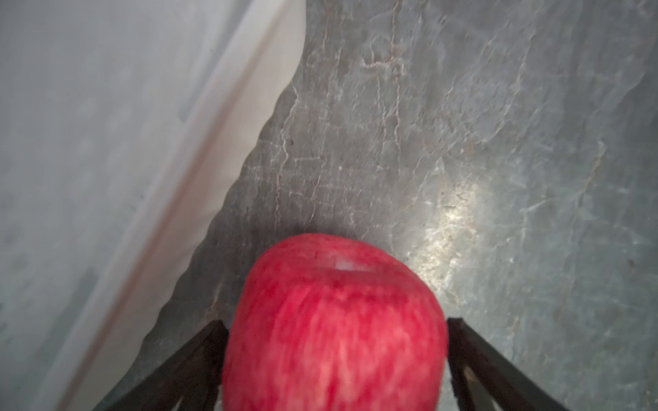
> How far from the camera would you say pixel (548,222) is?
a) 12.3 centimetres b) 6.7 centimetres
a
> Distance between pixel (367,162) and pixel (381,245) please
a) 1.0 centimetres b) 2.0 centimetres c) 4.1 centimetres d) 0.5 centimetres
c
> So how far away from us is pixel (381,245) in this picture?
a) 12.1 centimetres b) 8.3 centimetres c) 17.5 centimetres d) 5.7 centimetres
a
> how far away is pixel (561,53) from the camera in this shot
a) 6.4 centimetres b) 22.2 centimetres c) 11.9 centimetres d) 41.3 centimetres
c
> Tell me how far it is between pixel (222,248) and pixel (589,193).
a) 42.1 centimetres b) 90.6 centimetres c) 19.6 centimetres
c
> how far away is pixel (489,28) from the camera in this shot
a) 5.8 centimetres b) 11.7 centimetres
b
